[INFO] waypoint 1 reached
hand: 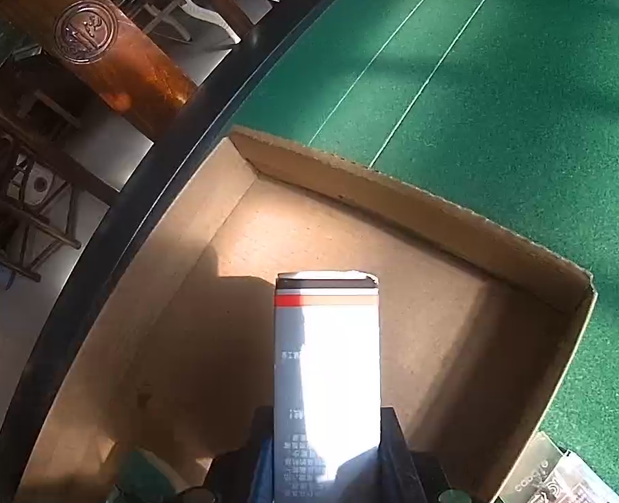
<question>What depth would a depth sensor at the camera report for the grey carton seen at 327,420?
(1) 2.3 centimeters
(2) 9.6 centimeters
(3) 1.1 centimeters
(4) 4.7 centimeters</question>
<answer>(2) 9.6 centimeters</answer>
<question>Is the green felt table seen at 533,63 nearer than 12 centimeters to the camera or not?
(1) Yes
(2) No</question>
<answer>(2) No</answer>
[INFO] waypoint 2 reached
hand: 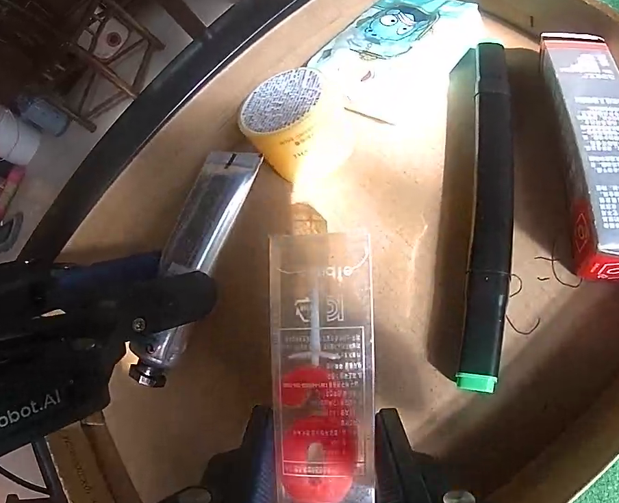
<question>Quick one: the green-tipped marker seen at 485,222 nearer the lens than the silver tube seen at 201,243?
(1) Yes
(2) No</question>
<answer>(1) Yes</answer>
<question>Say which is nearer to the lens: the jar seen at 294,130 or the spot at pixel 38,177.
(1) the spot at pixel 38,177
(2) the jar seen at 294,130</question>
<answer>(2) the jar seen at 294,130</answer>
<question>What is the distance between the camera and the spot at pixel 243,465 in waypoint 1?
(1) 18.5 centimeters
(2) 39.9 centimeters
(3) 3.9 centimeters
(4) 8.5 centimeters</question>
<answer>(4) 8.5 centimeters</answer>
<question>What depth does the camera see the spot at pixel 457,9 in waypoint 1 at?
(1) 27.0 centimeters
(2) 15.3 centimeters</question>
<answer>(1) 27.0 centimeters</answer>
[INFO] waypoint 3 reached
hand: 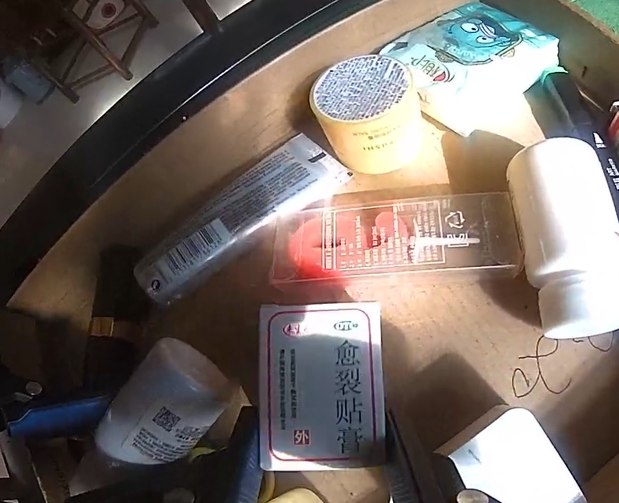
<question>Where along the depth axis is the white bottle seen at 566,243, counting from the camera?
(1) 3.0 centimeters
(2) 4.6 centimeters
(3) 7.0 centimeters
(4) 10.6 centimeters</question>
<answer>(4) 10.6 centimeters</answer>
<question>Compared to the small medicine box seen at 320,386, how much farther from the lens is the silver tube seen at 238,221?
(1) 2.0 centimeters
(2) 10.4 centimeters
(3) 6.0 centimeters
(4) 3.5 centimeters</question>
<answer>(3) 6.0 centimeters</answer>
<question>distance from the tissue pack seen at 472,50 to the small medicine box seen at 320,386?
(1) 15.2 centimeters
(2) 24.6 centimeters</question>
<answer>(1) 15.2 centimeters</answer>
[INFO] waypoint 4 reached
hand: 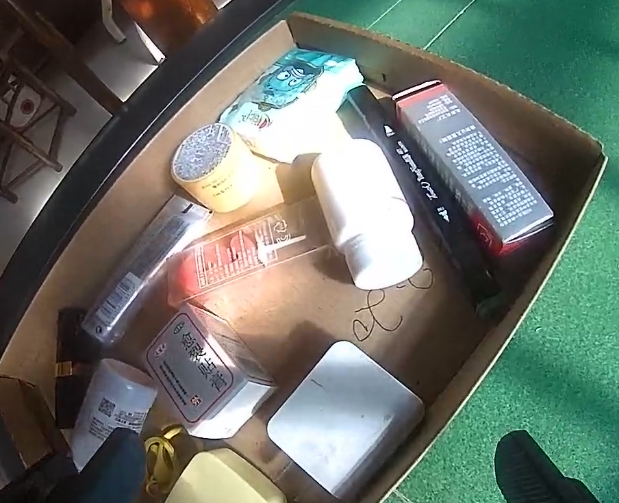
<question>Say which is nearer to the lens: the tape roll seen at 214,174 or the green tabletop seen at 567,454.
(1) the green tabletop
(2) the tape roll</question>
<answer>(1) the green tabletop</answer>
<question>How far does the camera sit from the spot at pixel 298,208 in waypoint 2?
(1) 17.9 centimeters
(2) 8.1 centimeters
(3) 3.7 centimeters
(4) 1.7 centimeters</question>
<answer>(1) 17.9 centimeters</answer>
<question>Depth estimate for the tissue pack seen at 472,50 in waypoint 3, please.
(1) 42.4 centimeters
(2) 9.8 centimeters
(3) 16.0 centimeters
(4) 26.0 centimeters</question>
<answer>(3) 16.0 centimeters</answer>
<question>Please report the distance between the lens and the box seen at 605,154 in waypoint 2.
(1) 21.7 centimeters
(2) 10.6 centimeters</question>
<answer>(2) 10.6 centimeters</answer>
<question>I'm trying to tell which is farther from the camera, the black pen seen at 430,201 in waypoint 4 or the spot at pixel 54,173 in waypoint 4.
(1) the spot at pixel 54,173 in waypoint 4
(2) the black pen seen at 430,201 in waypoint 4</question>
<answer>(1) the spot at pixel 54,173 in waypoint 4</answer>
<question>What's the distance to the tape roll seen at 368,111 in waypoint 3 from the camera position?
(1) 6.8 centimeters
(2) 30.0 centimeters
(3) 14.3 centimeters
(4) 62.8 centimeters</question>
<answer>(3) 14.3 centimeters</answer>
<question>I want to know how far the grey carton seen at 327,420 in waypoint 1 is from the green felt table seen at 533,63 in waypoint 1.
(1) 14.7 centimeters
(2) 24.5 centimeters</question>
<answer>(2) 24.5 centimeters</answer>
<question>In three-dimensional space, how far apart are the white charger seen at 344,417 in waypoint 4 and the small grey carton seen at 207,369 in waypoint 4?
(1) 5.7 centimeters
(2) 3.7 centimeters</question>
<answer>(1) 5.7 centimeters</answer>
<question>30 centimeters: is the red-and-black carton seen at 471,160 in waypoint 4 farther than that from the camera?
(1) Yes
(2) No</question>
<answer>(2) No</answer>
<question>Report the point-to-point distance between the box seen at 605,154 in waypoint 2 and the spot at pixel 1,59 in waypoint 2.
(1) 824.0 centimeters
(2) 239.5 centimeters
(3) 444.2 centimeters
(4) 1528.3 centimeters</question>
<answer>(2) 239.5 centimeters</answer>
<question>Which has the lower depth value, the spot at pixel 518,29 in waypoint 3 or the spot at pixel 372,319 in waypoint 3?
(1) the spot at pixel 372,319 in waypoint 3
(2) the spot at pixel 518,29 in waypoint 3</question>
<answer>(1) the spot at pixel 372,319 in waypoint 3</answer>
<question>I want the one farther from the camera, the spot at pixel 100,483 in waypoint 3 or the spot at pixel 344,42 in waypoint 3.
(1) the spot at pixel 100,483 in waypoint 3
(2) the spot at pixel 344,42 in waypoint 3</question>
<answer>(2) the spot at pixel 344,42 in waypoint 3</answer>
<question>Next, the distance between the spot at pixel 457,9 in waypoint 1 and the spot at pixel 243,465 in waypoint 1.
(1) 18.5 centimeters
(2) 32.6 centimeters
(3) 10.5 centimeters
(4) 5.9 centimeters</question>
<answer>(2) 32.6 centimeters</answer>
